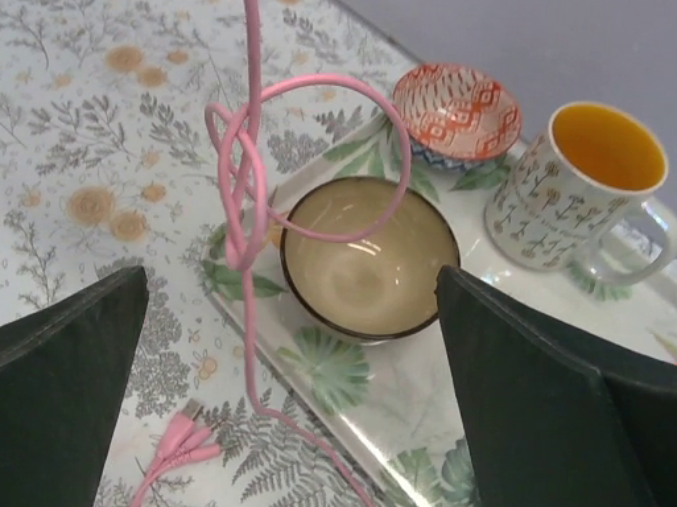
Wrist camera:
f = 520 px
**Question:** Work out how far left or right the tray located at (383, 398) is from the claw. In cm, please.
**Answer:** Right by 6.7 centimeters.

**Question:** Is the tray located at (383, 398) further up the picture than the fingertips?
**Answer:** No.

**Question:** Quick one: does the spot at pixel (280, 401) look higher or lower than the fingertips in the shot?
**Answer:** Lower.

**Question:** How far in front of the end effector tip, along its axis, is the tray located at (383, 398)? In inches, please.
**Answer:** 2.4 inches.

